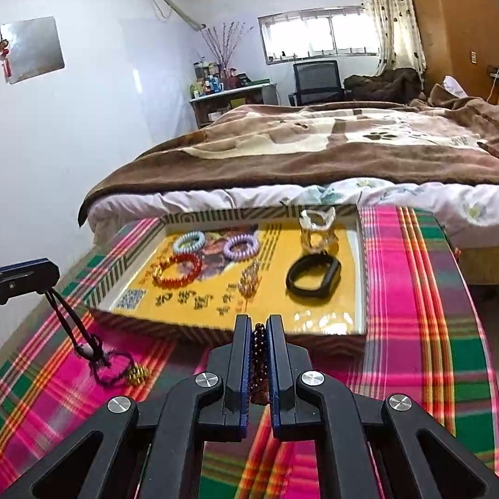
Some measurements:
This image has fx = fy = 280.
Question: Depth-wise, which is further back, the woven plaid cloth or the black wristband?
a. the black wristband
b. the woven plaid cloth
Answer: a

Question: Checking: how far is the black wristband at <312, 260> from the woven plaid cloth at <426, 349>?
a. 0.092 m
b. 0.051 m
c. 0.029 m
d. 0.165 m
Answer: d

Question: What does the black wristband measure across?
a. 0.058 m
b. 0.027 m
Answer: a

